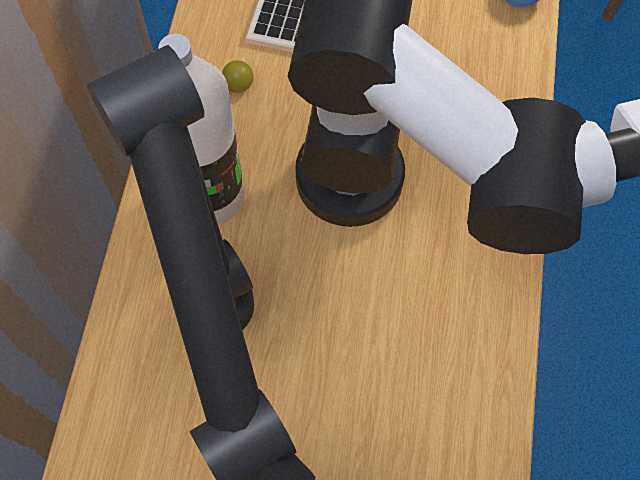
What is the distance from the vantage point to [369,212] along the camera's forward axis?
3.440 feet

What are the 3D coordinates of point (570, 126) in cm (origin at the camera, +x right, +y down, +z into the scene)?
(23.3, -10.6, 79.7)

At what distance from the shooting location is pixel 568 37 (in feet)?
7.238

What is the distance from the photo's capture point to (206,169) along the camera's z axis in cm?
94.3

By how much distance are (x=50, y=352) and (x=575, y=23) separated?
153.9cm

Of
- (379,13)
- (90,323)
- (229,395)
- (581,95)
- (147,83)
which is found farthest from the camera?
(581,95)

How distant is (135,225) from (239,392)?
16.97 inches

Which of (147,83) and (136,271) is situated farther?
(136,271)

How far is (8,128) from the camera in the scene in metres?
1.233

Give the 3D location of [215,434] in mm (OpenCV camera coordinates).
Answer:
(-86, 161, 708)

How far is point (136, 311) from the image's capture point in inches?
40.53

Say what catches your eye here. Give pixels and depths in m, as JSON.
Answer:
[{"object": "ball", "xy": [238, 76], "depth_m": 1.119}]

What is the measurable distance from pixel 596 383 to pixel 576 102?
711 millimetres

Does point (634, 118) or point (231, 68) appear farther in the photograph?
point (231, 68)

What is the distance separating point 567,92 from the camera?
2139 millimetres

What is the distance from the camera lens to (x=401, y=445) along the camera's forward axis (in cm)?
96.9

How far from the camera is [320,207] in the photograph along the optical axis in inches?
41.40

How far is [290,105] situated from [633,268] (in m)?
1.128
